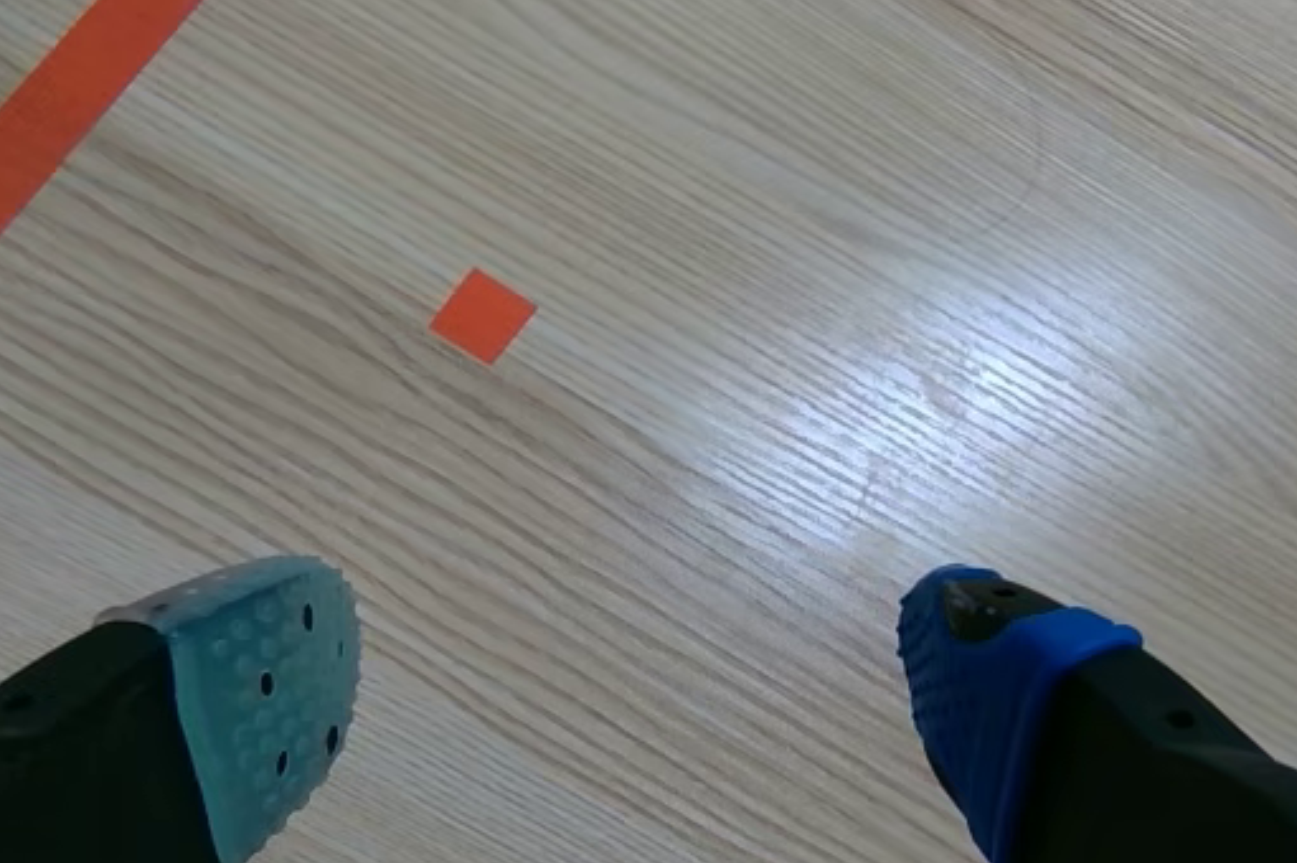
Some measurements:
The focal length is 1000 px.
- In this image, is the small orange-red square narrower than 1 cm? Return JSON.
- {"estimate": false}
